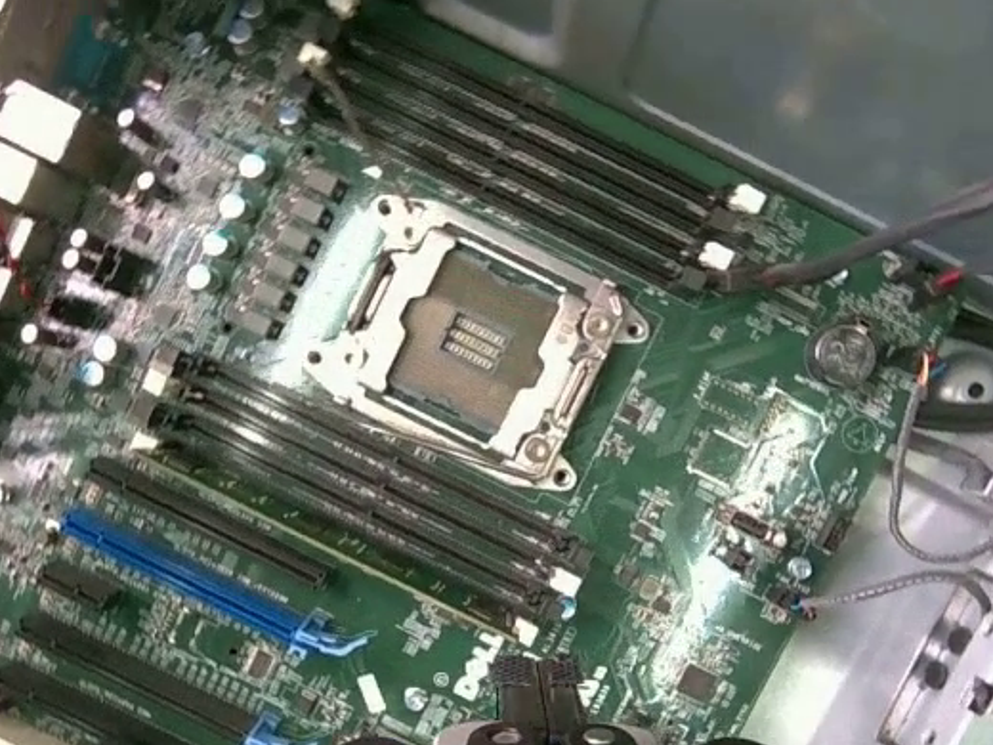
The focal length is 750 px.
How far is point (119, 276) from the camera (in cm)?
25.3
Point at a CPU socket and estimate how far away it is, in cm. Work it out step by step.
Pixel: (472, 346)
Edge pixels: (360, 291), (587, 396)
Size in the image = √((587 − 360)² + (396 − 291)²) = 250 px
Physical size ≈ 8.5 cm
Distance = focal length × physical size / size in the image = 750 × 8.5 / 250 = 25.5 cm
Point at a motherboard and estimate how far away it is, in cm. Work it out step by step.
Pixel: (400, 394)
Edge pixels: (21, 331), (763, 683)
Size in the image = √((763 − 21)² + (683 − 331)²) = 821 px
Physical size ≈ 28.3 cm
Distance = focal length × physical size / size in the image = 750 × 28.3 / 821 = 25.9 cm
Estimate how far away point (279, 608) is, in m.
0.266
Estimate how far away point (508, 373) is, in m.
0.257
